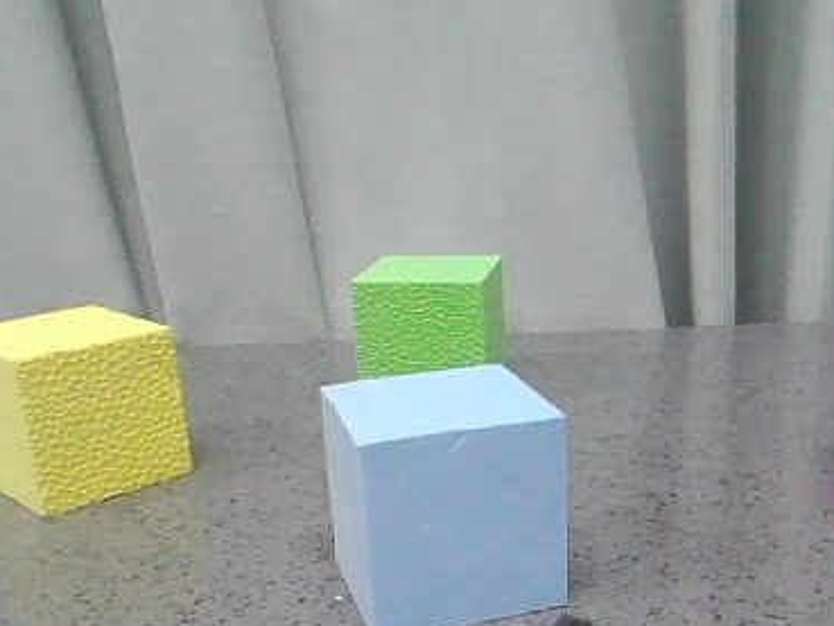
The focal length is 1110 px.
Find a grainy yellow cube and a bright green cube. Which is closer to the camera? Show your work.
Grainy yellow cube: at (73, 410), depth ≈ 40.4 cm
Bright green cube: at (430, 308), depth ≈ 49.7 cm
Compare the depths: 40.4 < 49.7
Answer: grainy yellow cube
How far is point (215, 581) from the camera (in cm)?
35.6
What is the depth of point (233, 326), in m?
0.63
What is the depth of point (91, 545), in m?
0.38
